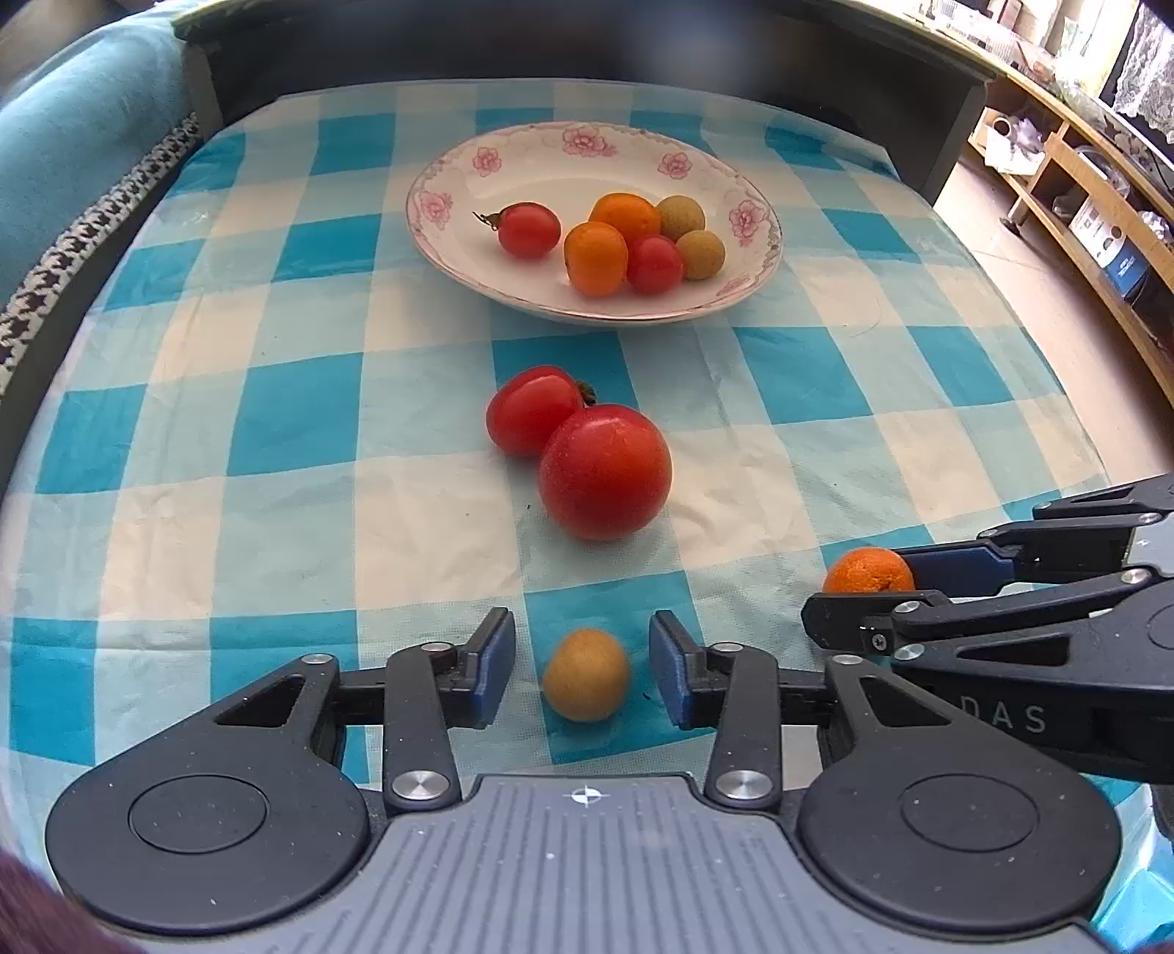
Input: Measure the width of the large red fruit at (605,468) from the image. Roughly is fine. Answer in a sentence.
Output: To fit around the large red fruit at (605,468), the fingers should spread 42mm.
Input: Camera distance of the small tan-yellow round fruit at (585,680)? Roughly is fine. Answer in a sentence.
Output: Relative to the camera, the small tan-yellow round fruit at (585,680) sits at a depth of 138mm.
Input: what's the real distance the red tomato at (544,395) to the small tan-yellow round fruit at (585,680)
Roughly is fine. Answer in a sentence.
Output: The Euclidean distance from the red tomato at (544,395) to the small tan-yellow round fruit at (585,680) measures 95mm.
Input: How far away does the large red fruit at (605,468) sit from the point where this was shot? Roughly is fine. Answer in a sentence.
Output: The camera is separated from the large red fruit at (605,468) by 162mm.
